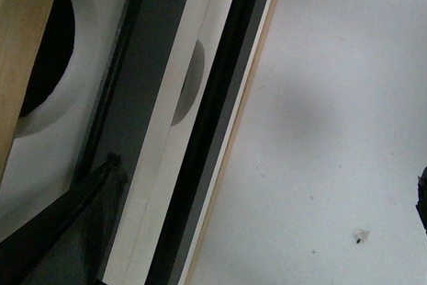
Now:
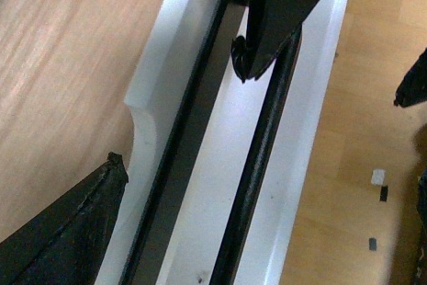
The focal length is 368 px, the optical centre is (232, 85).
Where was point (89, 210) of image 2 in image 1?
on the gripper
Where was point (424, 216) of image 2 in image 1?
on the gripper
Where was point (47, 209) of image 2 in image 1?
on the gripper
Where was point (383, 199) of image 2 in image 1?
out of view
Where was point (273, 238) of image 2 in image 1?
out of view
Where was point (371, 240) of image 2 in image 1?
out of view
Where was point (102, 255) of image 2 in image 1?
on the gripper
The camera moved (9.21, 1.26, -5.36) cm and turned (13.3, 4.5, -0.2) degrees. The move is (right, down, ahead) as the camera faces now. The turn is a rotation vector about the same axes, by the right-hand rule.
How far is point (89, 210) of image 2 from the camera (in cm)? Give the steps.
In image 1: it moves with the camera, so can't triangulate
Depth by eye: about 8.2 cm
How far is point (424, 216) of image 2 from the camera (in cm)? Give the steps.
In image 1: it moves with the camera, so can't triangulate
Depth by eye: about 9.6 cm
